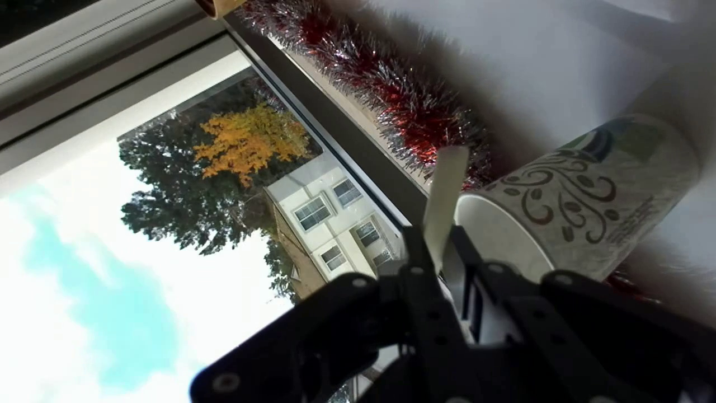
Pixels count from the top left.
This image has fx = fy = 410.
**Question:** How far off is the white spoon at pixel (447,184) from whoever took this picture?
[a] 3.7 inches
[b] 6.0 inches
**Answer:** b

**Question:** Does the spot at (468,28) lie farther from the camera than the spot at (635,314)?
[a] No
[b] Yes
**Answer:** b

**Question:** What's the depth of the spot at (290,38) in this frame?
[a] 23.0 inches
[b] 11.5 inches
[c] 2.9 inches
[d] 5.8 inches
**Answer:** a

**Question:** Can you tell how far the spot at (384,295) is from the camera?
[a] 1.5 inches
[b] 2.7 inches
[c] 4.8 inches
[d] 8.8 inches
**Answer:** c

